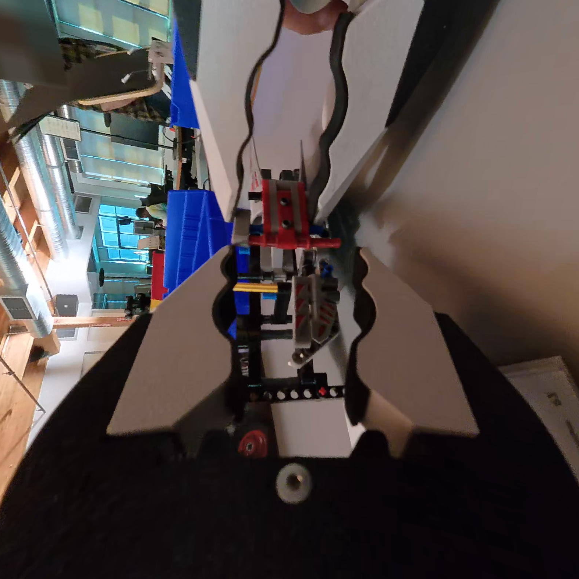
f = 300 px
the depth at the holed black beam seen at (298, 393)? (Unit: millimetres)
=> 175 mm.
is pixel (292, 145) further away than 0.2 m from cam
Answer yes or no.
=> Yes.
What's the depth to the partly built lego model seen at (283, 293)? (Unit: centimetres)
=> 16.3 cm.
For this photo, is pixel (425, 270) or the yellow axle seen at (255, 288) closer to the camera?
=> Pixel (425, 270).
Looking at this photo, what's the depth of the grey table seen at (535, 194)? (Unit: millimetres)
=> 95 mm.
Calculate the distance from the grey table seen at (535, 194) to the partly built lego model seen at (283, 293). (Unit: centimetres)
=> 11.4 cm.
